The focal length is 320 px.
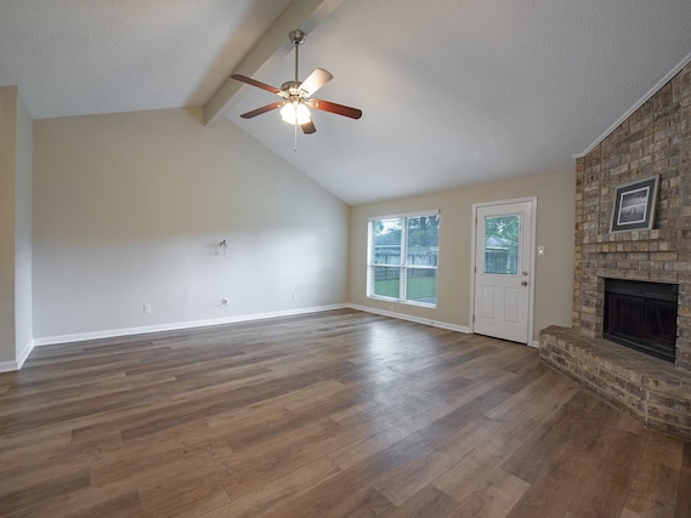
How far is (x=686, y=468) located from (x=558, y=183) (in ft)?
10.8

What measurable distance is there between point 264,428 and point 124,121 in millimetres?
4760

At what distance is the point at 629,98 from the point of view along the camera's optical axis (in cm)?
296

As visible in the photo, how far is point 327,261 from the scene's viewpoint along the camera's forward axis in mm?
7049

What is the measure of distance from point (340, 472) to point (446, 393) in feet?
4.62

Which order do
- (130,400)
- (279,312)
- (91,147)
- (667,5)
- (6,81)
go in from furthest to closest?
(279,312)
(91,147)
(6,81)
(130,400)
(667,5)

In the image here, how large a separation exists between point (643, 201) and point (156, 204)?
19.6ft

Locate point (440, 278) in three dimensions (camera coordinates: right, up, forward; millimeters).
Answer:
(1653, -338, 5617)

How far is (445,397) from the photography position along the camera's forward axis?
2851 mm

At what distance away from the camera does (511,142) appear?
3.89 m

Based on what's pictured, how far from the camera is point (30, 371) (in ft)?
11.1

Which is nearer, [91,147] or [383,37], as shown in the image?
[383,37]

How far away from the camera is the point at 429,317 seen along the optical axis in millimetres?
5776

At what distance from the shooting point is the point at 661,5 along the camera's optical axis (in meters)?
2.14

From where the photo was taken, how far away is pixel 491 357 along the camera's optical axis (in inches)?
156

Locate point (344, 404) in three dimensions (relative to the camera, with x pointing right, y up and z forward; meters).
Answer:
(-0.01, -1.22, 2.71)

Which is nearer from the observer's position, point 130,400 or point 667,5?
point 667,5

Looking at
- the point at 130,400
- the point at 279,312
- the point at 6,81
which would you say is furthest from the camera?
the point at 279,312

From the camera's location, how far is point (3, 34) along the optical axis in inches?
104

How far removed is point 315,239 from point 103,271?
3580mm

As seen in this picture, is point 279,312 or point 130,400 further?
point 279,312

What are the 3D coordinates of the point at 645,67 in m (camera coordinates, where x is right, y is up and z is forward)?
(2.45, 1.56, 2.61)

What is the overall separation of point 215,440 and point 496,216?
14.8 feet
